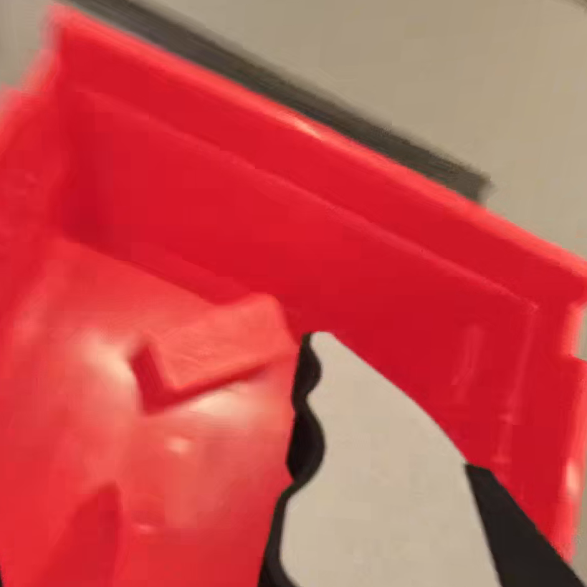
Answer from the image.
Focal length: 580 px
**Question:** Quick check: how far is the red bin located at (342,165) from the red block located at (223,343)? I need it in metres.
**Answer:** 0.085

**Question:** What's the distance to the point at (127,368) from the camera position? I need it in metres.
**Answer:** 0.261

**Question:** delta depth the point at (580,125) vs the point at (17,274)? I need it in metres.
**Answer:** 0.210

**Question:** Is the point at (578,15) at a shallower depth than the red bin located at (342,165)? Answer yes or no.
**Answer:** No

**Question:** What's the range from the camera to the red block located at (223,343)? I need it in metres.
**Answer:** 0.253

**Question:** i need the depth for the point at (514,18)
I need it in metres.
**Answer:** 0.443

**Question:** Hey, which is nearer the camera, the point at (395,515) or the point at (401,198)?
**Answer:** point at (395,515)

